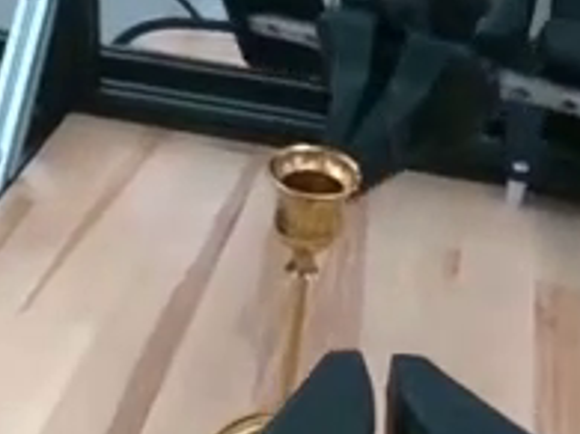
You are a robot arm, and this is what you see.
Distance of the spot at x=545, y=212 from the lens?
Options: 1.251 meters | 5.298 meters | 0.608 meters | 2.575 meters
0.608 meters
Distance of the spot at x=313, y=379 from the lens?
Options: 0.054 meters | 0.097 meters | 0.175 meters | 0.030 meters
0.097 meters
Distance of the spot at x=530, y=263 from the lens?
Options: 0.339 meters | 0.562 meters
0.562 meters
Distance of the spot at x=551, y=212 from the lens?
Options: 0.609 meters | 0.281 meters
0.609 meters
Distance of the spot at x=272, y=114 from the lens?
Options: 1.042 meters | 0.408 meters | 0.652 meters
0.652 meters
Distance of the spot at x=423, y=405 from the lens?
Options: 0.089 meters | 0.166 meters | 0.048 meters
0.089 meters
